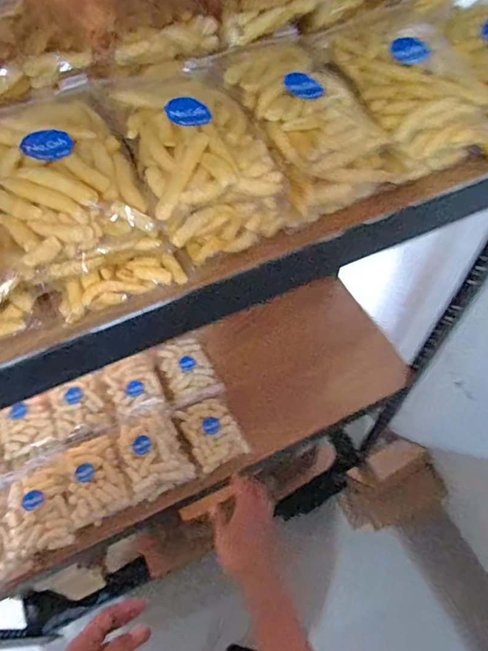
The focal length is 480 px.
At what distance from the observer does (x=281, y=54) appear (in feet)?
1.146

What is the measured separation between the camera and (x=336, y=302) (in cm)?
90.9

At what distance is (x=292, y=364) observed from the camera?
2.909 ft

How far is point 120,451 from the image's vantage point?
29.11 inches

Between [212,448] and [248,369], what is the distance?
173 millimetres

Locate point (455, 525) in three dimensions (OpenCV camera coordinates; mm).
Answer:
(552, 523, 1249)

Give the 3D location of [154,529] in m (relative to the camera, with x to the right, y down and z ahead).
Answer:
(-0.215, 0.490, 1.169)

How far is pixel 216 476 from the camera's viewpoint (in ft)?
2.528

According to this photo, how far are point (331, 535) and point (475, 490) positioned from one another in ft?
1.256

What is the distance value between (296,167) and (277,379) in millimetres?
603

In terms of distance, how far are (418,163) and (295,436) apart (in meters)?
0.553

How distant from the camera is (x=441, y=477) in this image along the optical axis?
128.7 cm

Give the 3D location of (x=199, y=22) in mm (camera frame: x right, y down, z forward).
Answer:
(-32, -215, 334)

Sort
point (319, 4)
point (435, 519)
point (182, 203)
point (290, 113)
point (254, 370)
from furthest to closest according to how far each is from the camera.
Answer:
point (435, 519) → point (254, 370) → point (319, 4) → point (290, 113) → point (182, 203)

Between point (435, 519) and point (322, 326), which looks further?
point (435, 519)

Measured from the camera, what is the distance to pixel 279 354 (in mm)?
898

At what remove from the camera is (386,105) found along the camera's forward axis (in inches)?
13.20

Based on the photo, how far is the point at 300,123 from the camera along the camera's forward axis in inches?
12.43

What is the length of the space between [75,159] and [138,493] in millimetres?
551

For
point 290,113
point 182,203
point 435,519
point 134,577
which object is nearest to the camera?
point 182,203

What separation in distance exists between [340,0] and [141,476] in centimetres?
63.7

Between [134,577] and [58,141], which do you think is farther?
[134,577]

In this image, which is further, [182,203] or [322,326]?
[322,326]
